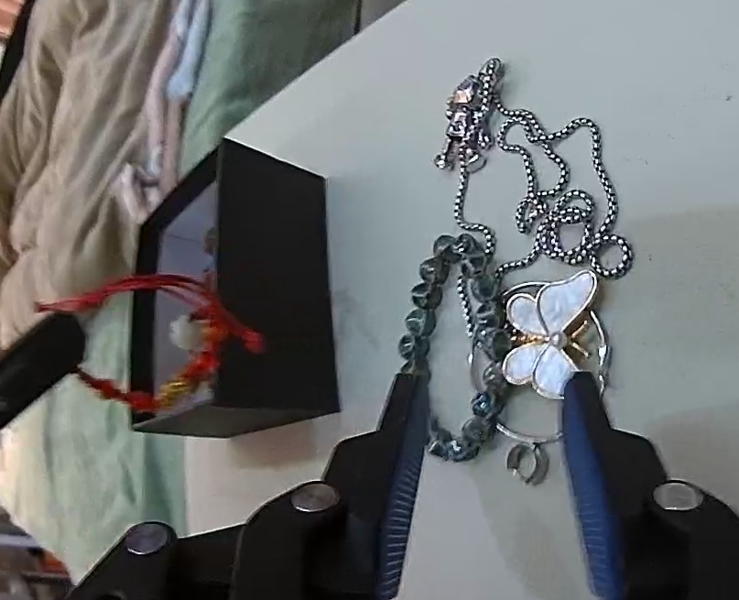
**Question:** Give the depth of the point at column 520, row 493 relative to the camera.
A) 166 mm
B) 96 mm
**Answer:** A)

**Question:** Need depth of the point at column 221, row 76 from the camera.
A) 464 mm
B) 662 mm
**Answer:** A)

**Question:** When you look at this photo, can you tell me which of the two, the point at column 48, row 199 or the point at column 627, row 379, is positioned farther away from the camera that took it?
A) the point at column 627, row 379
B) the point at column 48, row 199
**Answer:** B)

